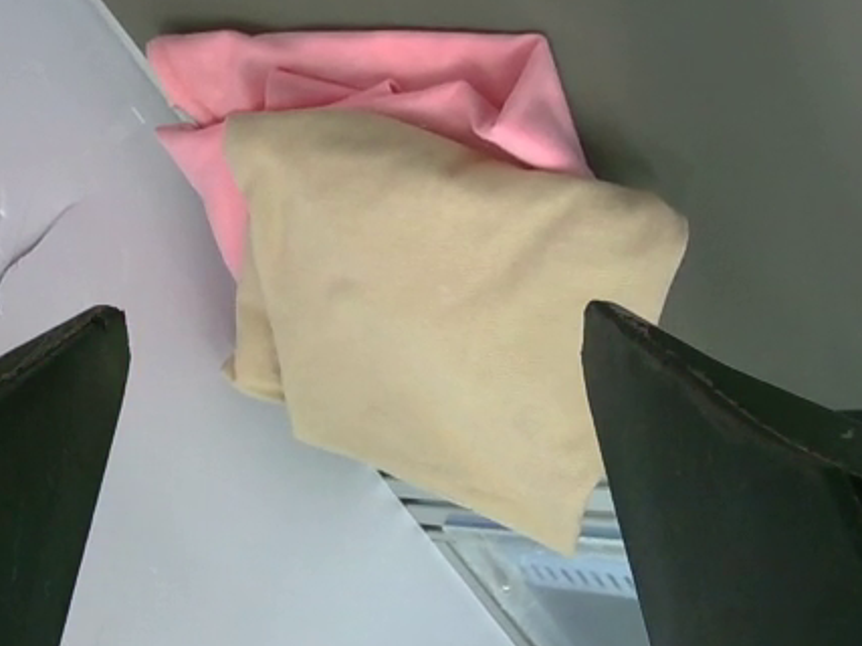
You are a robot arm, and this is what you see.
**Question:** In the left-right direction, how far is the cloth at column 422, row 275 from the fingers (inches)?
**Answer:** Around 1.1 inches to the right.

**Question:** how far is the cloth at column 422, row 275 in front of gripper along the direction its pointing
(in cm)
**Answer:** Estimated 9.2 centimetres.

